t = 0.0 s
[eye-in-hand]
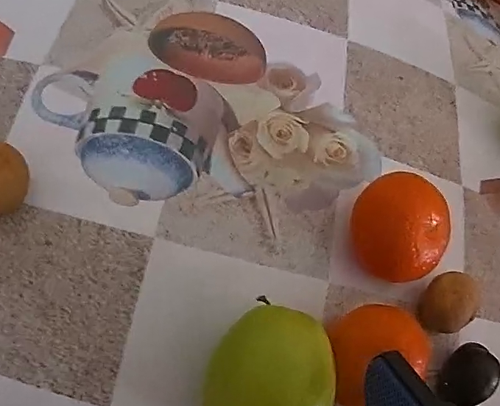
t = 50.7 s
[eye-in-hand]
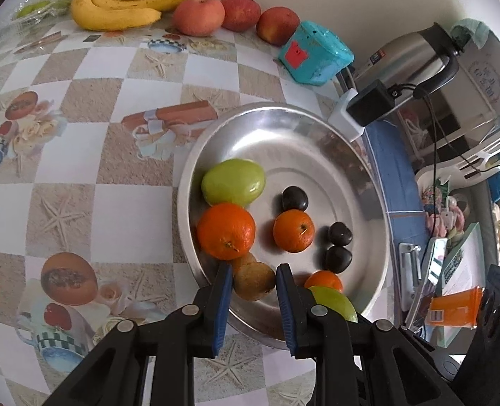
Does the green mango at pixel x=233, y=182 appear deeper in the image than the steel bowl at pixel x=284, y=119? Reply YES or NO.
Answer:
NO
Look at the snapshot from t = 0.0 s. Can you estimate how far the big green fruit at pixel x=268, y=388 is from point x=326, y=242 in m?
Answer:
It comes to 0.073 m.
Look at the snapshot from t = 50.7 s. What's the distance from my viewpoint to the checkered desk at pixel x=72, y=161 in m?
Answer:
0.138 m from the camera.
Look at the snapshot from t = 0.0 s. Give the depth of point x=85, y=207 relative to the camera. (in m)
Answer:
The camera is 0.157 m from point x=85, y=207.
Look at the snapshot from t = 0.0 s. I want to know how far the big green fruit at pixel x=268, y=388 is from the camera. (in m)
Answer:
Depth: 0.116 m.
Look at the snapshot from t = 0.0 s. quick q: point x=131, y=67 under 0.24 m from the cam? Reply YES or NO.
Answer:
YES
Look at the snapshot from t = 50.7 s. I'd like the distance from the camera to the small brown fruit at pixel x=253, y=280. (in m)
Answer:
Maybe 0.117 m.
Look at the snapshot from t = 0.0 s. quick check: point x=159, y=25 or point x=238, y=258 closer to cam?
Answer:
point x=238, y=258
